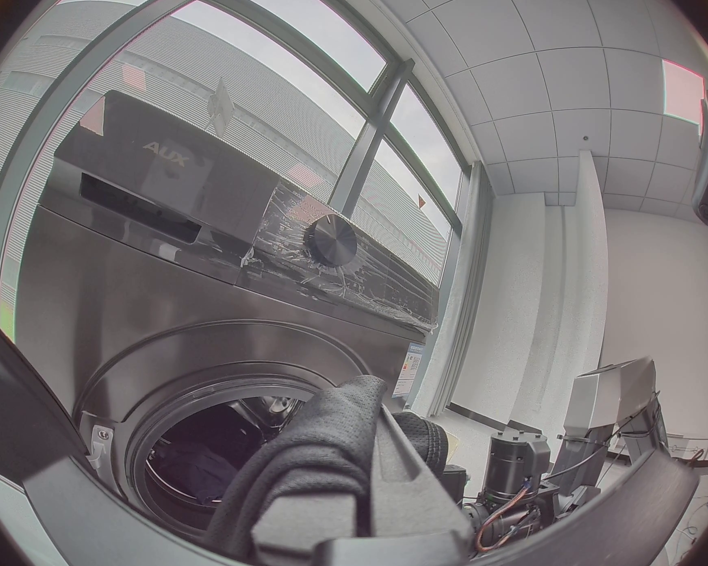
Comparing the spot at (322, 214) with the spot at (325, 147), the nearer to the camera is the spot at (322, 214).
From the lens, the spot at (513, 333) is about one hundred eighty-seven centimetres away.
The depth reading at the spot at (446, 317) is one hundred eighty-four centimetres.
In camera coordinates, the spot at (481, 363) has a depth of two hundred one centimetres.
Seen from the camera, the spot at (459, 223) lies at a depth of two hundred eleven centimetres.
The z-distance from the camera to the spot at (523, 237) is two hundred four centimetres.
